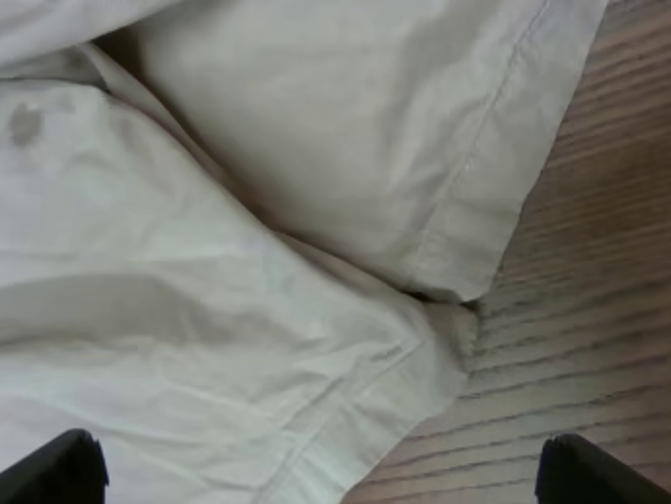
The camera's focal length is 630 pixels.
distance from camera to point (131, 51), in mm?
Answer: approximately 256 mm
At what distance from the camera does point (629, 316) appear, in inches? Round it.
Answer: approximately 9 in
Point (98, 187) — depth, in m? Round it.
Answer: approximately 0.25 m
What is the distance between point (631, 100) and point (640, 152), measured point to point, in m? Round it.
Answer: approximately 0.02 m
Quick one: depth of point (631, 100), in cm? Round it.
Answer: approximately 21 cm
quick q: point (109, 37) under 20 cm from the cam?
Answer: no
